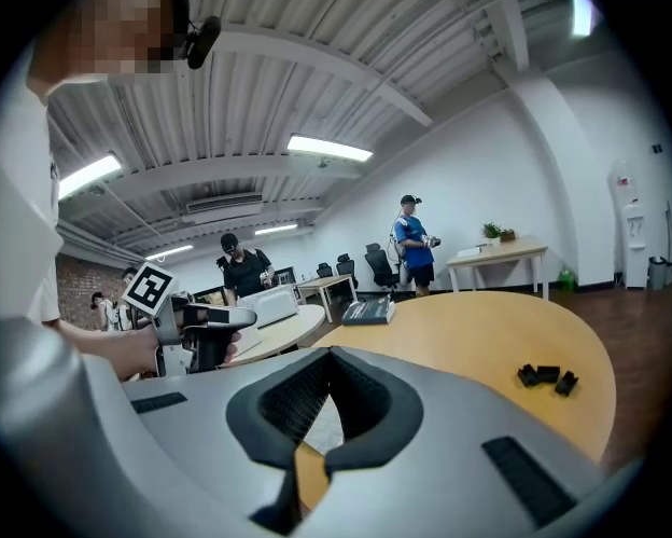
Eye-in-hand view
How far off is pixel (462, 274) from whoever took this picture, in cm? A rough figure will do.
Maybe 219 centimeters.
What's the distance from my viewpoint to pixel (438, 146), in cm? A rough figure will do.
Maybe 189 centimeters.
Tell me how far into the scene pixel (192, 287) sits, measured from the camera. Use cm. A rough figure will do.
Around 383 centimeters.
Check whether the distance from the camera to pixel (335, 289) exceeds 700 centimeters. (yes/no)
no
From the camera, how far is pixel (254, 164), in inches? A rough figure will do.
Approximately 79 inches.
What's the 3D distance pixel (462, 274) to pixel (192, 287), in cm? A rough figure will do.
645 centimeters
